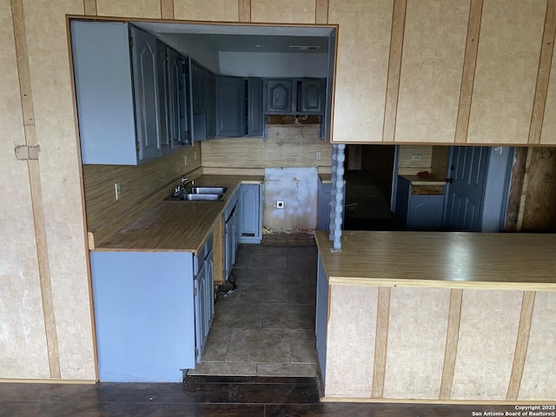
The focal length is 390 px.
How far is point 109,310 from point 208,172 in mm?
3367

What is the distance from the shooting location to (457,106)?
2.11 metres

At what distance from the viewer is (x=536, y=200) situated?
11.9 ft

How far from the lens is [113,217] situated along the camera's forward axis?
8.79 feet

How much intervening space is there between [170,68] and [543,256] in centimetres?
285

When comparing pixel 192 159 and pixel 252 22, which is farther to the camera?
pixel 192 159

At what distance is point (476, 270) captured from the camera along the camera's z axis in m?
2.21

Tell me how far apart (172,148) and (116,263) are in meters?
1.06

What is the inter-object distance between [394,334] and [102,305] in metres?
1.74

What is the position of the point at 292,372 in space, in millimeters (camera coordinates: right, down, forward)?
(95, 1091, 2621)

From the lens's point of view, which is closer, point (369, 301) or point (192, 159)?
point (369, 301)

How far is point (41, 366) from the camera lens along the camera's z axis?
2.42 metres

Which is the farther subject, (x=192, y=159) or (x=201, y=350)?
(x=192, y=159)

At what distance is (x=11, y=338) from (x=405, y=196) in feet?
15.0

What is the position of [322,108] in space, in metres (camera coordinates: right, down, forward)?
(0.58, -1.31, 5.14)

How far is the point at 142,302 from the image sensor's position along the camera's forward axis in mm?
2404

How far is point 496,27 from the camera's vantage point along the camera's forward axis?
203 centimetres

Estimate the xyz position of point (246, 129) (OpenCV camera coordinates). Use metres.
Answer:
(-0.41, -1.02, 5.12)

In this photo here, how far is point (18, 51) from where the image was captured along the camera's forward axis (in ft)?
6.67

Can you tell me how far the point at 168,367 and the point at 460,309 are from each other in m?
1.79

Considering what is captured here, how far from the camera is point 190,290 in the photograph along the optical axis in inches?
93.9

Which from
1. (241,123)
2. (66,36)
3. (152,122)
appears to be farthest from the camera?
(241,123)

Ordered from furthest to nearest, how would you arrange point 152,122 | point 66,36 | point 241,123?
point 241,123
point 152,122
point 66,36
